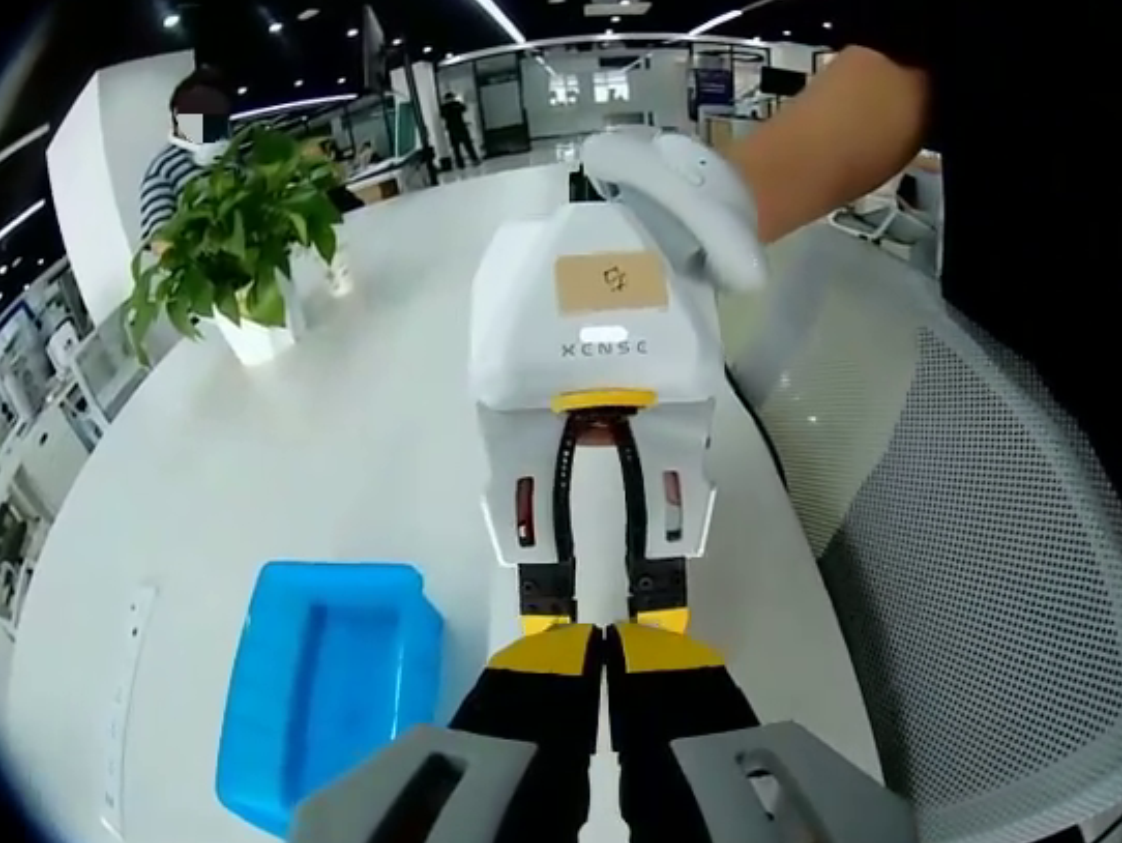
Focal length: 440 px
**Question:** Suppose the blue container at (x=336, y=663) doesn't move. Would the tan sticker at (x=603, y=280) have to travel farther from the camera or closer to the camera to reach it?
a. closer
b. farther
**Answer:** b.

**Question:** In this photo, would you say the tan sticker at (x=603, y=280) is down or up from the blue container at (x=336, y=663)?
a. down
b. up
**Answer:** b.

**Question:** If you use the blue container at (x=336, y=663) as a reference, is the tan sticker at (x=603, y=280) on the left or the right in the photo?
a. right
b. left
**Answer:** a.

